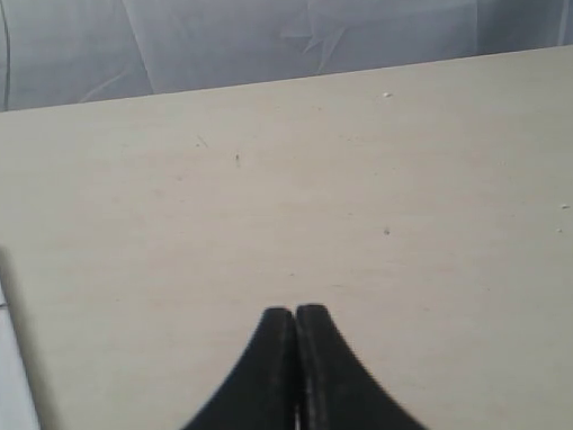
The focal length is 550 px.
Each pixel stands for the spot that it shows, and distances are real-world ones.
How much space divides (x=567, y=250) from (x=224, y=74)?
2.002ft

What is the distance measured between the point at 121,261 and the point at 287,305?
0.150 metres

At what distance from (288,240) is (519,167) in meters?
0.210

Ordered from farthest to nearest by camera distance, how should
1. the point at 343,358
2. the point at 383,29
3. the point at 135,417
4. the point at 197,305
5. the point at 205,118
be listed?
the point at 383,29 > the point at 205,118 > the point at 197,305 > the point at 135,417 > the point at 343,358

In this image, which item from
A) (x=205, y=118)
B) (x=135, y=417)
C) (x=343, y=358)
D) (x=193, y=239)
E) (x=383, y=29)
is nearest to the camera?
(x=343, y=358)

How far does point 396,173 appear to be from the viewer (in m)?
0.491

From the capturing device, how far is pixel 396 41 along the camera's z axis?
79.5cm

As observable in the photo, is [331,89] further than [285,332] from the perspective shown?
Yes

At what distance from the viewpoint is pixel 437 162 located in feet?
1.627

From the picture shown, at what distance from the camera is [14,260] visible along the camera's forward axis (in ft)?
1.520

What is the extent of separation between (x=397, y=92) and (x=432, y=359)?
37.7 cm

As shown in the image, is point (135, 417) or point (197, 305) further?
point (197, 305)

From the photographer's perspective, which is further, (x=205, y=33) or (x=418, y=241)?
(x=205, y=33)

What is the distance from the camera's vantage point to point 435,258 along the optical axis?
39.6 centimetres

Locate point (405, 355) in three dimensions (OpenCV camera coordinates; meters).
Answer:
(0.071, 0.083, 0.332)

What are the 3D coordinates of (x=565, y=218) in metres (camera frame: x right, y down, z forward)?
(0.206, 0.003, 0.410)

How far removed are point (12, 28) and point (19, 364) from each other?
2.298 feet

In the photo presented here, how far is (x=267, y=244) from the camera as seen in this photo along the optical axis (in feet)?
1.426

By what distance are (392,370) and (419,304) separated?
0.182 ft

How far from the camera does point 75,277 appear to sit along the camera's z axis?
435mm

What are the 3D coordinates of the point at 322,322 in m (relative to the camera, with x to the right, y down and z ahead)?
(0.007, 0.021, 0.108)

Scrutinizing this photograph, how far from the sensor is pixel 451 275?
380 millimetres

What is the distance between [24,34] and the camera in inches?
34.74
